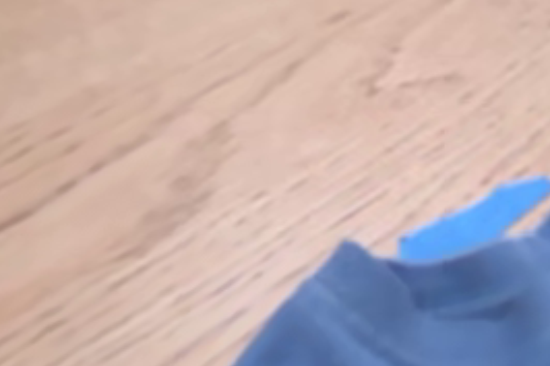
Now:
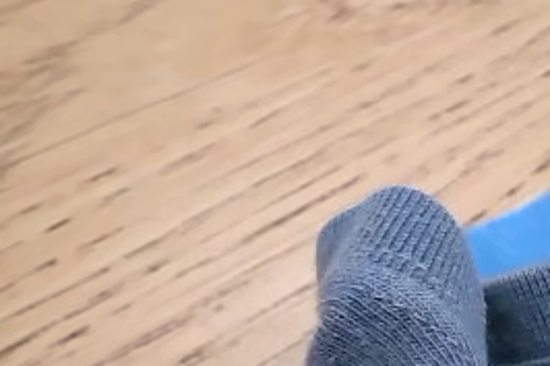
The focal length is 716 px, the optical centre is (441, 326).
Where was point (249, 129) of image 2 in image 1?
[325, 171]
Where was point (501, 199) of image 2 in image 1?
[461, 200]
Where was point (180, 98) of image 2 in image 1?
[288, 158]
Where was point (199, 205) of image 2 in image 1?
[303, 211]
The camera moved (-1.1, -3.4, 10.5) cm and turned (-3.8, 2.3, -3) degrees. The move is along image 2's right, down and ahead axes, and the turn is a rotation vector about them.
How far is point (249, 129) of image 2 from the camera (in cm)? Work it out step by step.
Same point in image 1: (325, 171)
Lens distortion: small
With the camera's turn undone = (325, 171) rotated by (3.8, -2.3, 3) degrees = (303, 112)
Parallax in x = 303 − 249 = 54 px
Pixels from centre = 303 − 441 = -138 px
Depth = (focal length × move right − pixels from centre × move ahead) / parallax = (716 × (-1.1) − (-138) × 10.5) / 54 = (-787.6 − (-1449)) / 54 = 661.4 / 54 = 12.2 cm
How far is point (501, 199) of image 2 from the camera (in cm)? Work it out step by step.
Same point in image 1: (461, 200)
Lens distortion: small
With the camera's turn undone = (461, 200) rotated by (3.8, -2.3, 3) degrees = (440, 151)
Parallax in x = 440 − 501 = -61 px
Pixels from centre = 440 − 441 = -1 px
Depth = (focal length × move right − pixels from centre × move ahead) / parallax = (716 × (-1.1) − (-1) × 10.5) / (-61) = (-787.6 − (-10.5)) / (-61) = -777.1 / (-61) = 12.7 cm
